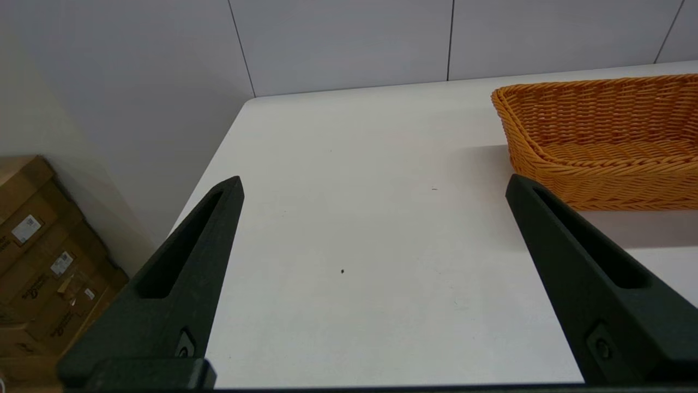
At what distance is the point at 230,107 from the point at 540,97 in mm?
588

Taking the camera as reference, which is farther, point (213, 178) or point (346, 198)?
point (213, 178)

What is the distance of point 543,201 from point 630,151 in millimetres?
480

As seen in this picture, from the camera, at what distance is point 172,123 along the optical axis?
2.546 feet

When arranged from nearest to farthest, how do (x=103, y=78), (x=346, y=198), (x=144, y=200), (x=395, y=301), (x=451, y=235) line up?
(x=395, y=301) < (x=451, y=235) < (x=346, y=198) < (x=103, y=78) < (x=144, y=200)

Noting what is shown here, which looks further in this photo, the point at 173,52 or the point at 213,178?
the point at 173,52

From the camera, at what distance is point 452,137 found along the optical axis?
0.547m

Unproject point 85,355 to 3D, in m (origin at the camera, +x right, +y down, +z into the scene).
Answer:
(-0.047, 0.027, 0.061)

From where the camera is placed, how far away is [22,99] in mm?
786

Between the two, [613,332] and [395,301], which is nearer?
[613,332]

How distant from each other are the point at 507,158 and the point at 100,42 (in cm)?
75.8

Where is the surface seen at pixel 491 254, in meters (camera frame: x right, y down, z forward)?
(0.144, 0.055, 0.367)

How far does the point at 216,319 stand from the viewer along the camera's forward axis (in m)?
0.332

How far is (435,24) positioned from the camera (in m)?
0.642

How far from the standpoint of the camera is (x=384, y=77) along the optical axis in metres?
0.706

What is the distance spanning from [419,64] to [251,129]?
0.347 m

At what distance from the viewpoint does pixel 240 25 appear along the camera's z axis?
0.641 meters

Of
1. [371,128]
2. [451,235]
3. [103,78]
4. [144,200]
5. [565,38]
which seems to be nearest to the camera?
[451,235]

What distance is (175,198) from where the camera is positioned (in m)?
0.922

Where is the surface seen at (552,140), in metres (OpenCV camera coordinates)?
(0.274, -0.085, 0.484)

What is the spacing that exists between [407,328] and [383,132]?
1.137 ft

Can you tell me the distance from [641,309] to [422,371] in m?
0.243

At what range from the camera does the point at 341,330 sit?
316 mm
